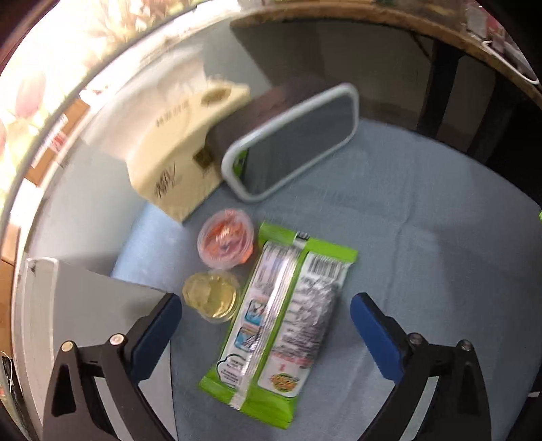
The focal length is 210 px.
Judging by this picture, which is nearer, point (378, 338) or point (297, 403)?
point (378, 338)

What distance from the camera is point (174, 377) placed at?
0.507ft

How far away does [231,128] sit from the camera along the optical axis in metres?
0.145

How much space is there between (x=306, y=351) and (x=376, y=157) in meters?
0.186

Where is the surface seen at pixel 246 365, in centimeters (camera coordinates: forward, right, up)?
(13.8, -1.7, -10.1)

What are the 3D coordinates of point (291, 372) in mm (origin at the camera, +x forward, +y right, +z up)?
(128, 18, -101)

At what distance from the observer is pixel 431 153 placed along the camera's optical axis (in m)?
0.163

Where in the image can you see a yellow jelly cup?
(210, 299)

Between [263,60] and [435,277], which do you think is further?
[263,60]

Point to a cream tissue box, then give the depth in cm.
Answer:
[183, 153], 15.2 cm

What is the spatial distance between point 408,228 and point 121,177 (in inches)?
15.39

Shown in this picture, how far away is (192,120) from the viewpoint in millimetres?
149

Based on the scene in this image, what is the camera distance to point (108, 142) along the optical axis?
11.6cm

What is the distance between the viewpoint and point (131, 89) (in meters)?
0.105

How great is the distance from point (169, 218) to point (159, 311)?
16.0 cm

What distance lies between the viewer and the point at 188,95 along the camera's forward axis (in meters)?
0.153

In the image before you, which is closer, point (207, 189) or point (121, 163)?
point (207, 189)

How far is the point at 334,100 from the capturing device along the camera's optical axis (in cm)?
13.4

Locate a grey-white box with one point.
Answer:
(85, 305)

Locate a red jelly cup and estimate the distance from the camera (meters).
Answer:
[226, 243], 0.162 meters

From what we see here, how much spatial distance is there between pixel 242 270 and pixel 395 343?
0.134 meters
